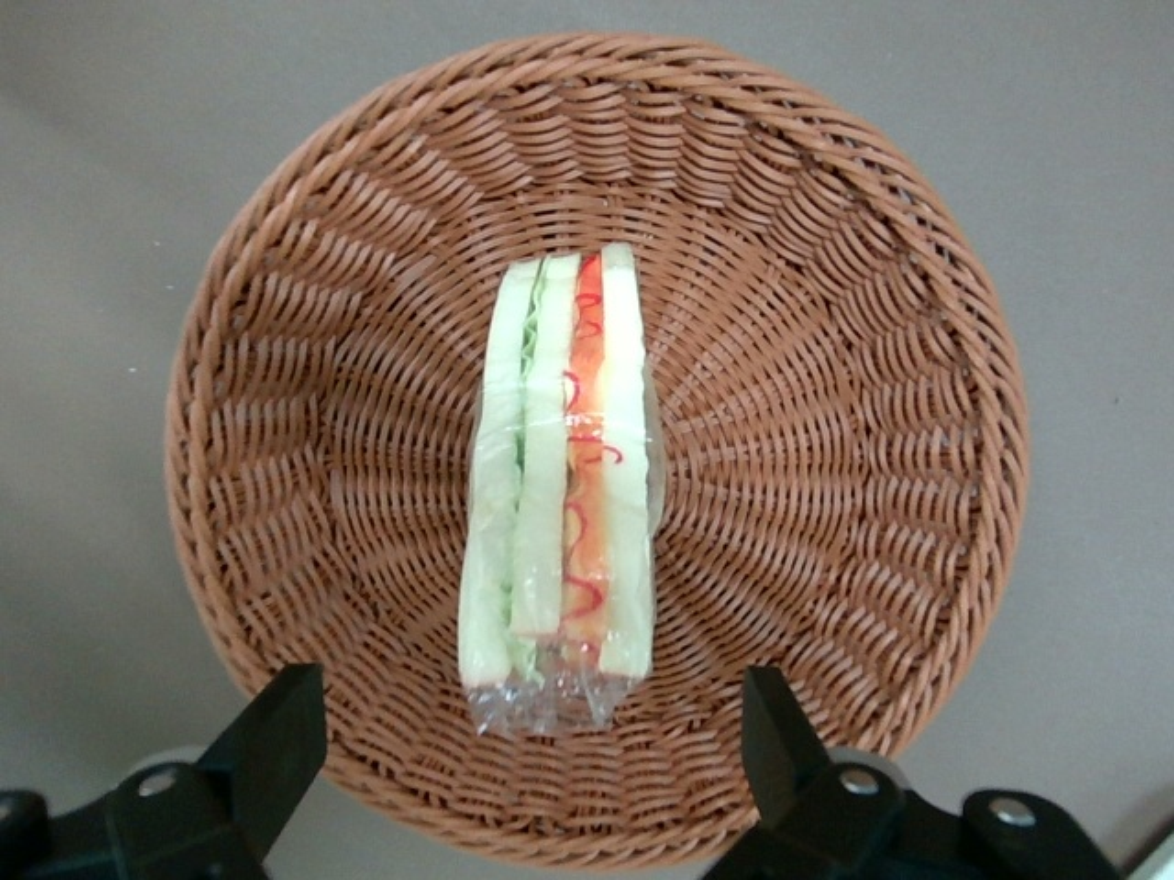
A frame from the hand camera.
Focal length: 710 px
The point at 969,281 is 5.7 centimeters above the work surface.
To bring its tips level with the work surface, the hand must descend 13.7 centimeters.
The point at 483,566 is 11.1 centimeters above the work surface.
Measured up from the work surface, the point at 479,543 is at 10.5 centimeters.
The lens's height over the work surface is 28.7 centimeters.
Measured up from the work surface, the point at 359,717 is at 3.9 centimeters.
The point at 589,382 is 7.3 centimeters above the work surface.
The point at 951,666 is 5.6 centimeters above the work surface.
